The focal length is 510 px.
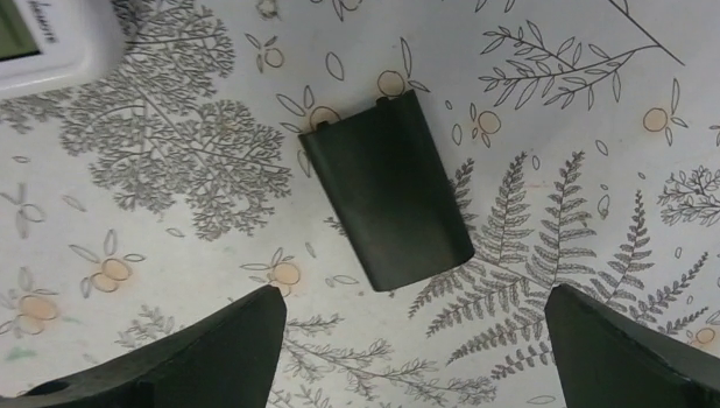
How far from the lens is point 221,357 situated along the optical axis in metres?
0.106

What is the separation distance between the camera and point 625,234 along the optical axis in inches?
7.00

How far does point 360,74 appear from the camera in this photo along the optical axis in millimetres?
157

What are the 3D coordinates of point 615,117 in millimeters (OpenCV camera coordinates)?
(84, -29, 158)

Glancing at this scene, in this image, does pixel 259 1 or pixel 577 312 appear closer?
pixel 577 312

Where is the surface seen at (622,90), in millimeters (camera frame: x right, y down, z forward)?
(84, -37, 155)

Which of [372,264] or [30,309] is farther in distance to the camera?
[30,309]

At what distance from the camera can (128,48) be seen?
157mm

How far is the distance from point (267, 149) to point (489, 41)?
0.078m

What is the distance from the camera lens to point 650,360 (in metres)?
0.080

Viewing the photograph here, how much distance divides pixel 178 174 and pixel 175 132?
0.047 ft

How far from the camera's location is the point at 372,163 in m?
0.163

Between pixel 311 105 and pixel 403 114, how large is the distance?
2.9cm

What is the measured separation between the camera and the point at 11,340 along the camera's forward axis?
0.209 meters

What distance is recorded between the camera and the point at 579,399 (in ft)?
0.371

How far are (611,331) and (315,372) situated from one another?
14.3 cm

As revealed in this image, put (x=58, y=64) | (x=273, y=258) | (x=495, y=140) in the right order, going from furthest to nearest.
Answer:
(x=273, y=258) > (x=495, y=140) > (x=58, y=64)

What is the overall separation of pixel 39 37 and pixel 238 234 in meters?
0.079

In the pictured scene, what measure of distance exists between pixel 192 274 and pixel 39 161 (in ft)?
0.196

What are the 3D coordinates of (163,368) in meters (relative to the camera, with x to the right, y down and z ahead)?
(-0.033, 0.028, 0.088)

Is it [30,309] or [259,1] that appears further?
[30,309]

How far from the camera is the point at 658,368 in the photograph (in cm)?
7.6

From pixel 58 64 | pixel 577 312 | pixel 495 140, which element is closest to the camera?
pixel 577 312
